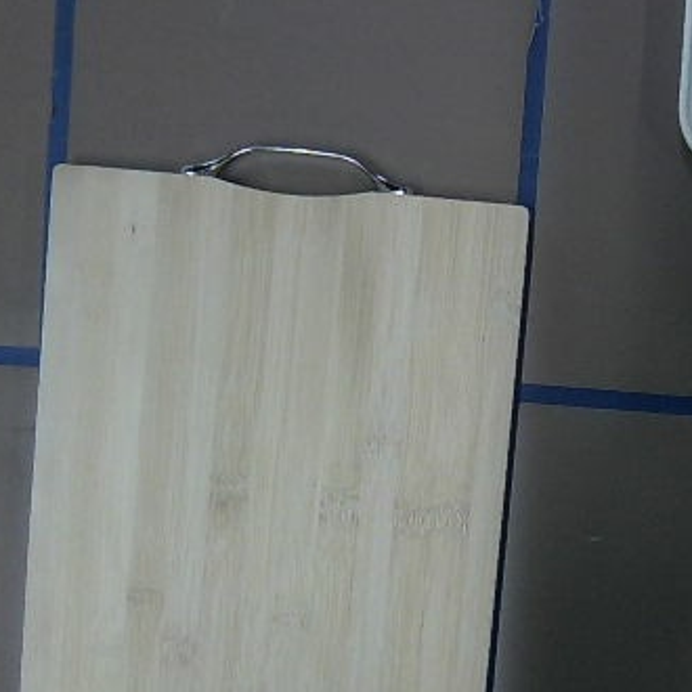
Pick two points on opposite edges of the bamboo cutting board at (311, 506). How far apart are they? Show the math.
Real span ≈ 24.2 cm
Endpoints: (34, 483), (500, 523)
Apparent span = √((500 - 34)² + (523 - 483)²) = 468 px
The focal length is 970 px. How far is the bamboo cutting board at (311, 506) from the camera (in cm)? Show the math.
Depth = focal length · real span / apparent span = 970 · 24.2 / 468 = 50.2 cm
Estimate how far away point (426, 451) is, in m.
0.50
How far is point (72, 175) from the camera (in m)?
0.49
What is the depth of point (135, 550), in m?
0.51
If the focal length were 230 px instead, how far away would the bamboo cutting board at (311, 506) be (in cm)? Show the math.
Depth = focal length · real span / apparent span = 230 · 24.2 / 468 = 11.9 cm
